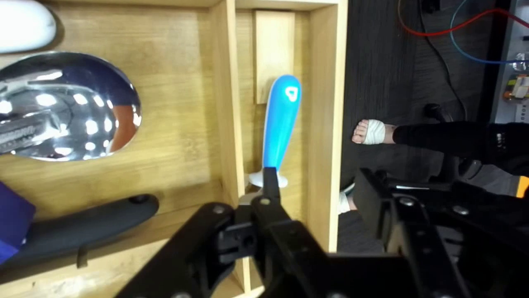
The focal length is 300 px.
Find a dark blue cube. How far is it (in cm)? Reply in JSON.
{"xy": [14, 223], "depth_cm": 15.8}
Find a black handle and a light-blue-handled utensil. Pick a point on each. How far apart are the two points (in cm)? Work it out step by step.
Black handle: at (95, 221), depth ≈ 18.1 cm
Light-blue-handled utensil: at (281, 120), depth ≈ 22.6 cm
Difference across the image ≈ 13.1 cm
Depth difference = 22.6 - 18.1 = 4.5 cm
Total distance = √(difference across the image² + depth difference²) = √(13.1² + 4.5²) = 13.9 cm
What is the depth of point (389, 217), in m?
0.13
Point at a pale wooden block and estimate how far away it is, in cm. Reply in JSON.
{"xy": [275, 53], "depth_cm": 22.9}
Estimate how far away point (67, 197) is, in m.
0.20
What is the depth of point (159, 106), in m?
0.21
